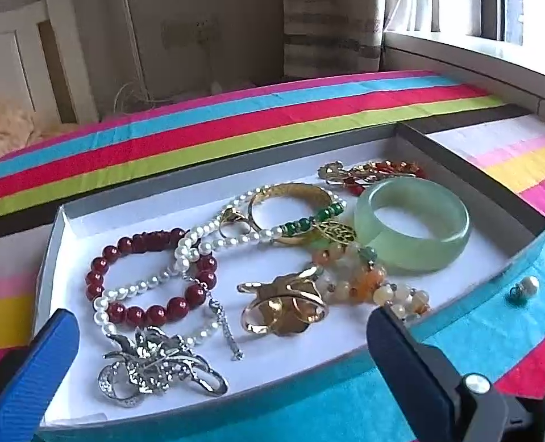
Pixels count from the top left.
Tell me how far into the scene pixel (443, 382) sits, measured from the camera. Roughly is fine. -> 72 mm
Please estimate how far the silver brooch located at (157, 369) lies from pixel (45, 146). Roughly is fine. -> 429 mm
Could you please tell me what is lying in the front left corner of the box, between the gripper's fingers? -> A silver-coloured brooch
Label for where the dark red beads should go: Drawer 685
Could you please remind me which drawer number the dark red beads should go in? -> The dark red beads should go in drawer 685.
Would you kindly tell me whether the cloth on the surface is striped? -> Yes, the cloth has colourful stripes.
How much distance separates the camera from the silver brooch located at (157, 369)? Roughly is fine. -> 142 mm
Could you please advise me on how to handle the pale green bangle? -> Hold it gently by its rim and avoid dropping or knocking it, as it may be brittle.
